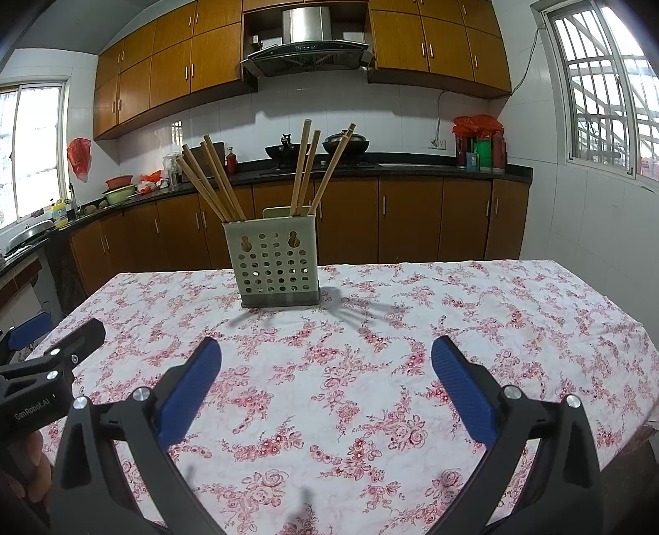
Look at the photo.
### Relative to the camera, is the pale green perforated utensil holder @ (276, 262) farther off than the spot at pixel (325, 469)?
A) Yes
B) No
A

### What's the z-distance of the spot at pixel (495, 222) from the camera?
A) 57.8 inches
B) 106.0 inches
A

### 30 inches: is the spot at pixel (288, 59) farther than that from the camera?
A) No
B) Yes
B

### Need to know the nearer one: the spot at pixel (414, 309) or the spot at pixel (424, 341).
A) the spot at pixel (414, 309)
B) the spot at pixel (424, 341)
B

